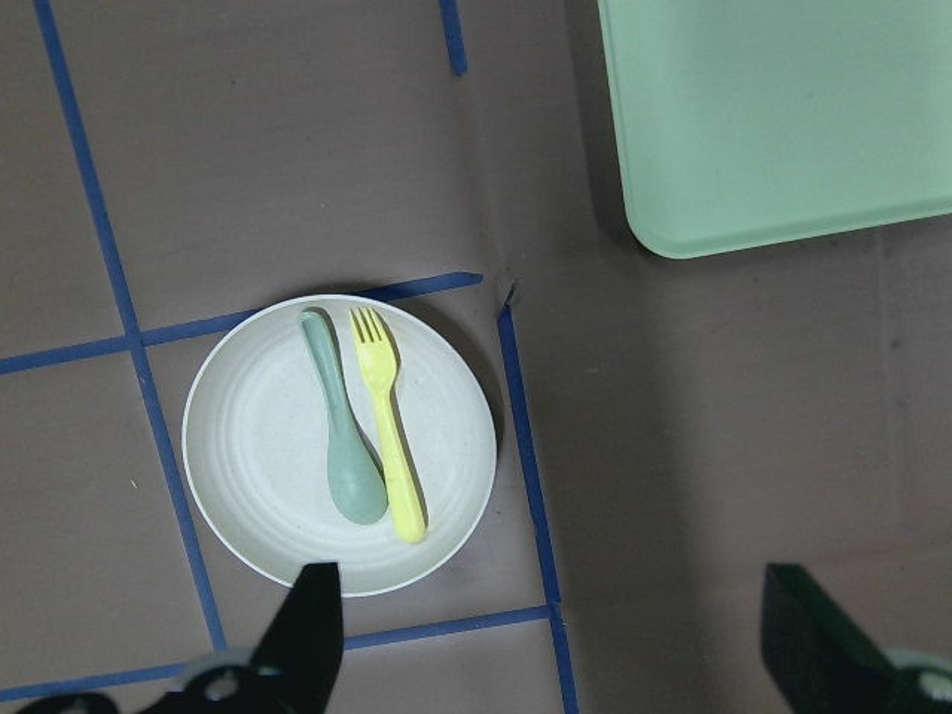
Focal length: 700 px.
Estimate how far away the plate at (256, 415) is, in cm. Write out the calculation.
True span: about 20.0 cm
Edges: (184, 414), (493, 473)
Span in the image = sqrt((493 - 184)^2 + (473 - 414)^2) = 315 px
Depth = focal length * true span / span in the image = 700 * 20.0 / 315 = 44.4 cm
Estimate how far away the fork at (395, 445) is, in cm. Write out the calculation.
True span: about 16.0 cm
Edges: (366, 308), (417, 542)
Span in the image = sqrt((417 - 366)^2 + (542 - 308)^2) = 239 px
Depth = focal length * true span / span in the image = 700 * 16.0 / 239 = 46.9 cm
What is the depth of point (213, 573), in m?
0.490
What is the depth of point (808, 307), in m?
0.445
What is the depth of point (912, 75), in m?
0.414
